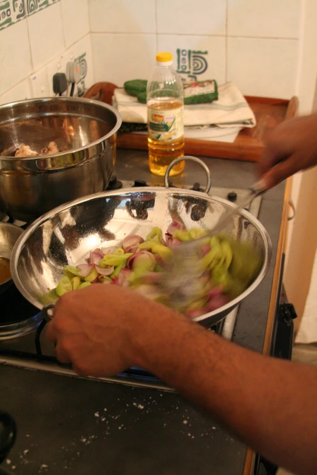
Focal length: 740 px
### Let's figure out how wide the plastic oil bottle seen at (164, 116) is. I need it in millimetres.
Roughly 67mm

